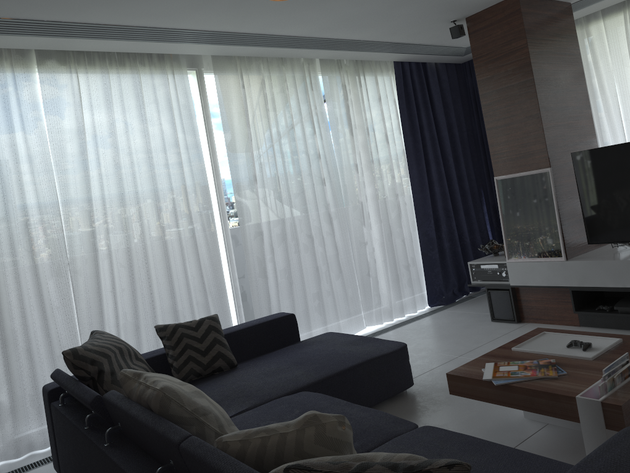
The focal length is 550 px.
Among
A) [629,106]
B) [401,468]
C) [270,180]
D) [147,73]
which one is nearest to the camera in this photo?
[401,468]

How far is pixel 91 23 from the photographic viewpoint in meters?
3.23

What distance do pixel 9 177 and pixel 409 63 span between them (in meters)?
3.97

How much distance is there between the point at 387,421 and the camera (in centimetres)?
233

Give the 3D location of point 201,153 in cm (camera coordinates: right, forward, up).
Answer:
(-90, 428, 65)

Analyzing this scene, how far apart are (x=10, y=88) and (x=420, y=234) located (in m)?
3.85

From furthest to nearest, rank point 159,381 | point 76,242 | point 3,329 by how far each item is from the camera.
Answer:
point 76,242 → point 3,329 → point 159,381

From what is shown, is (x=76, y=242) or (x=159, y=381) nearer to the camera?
(x=159, y=381)

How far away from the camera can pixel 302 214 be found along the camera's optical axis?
4765 mm

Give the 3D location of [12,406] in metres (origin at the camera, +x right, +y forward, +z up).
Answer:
(-1.86, 3.45, -1.03)

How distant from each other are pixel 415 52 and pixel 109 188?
321 centimetres

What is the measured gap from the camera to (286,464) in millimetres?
1424

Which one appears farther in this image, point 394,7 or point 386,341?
point 394,7

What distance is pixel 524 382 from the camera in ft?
7.77

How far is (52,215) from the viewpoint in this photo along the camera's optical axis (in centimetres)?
364

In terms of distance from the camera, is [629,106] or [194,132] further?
[629,106]

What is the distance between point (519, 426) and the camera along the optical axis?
2.74 m

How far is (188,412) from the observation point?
1.99 metres

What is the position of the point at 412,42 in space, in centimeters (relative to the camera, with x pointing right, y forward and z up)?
(90, 488, 178)

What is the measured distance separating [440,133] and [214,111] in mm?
2580

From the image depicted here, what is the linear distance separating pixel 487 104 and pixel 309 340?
93.5 inches

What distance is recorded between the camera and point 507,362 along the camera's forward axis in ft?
8.53

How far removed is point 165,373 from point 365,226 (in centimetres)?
248
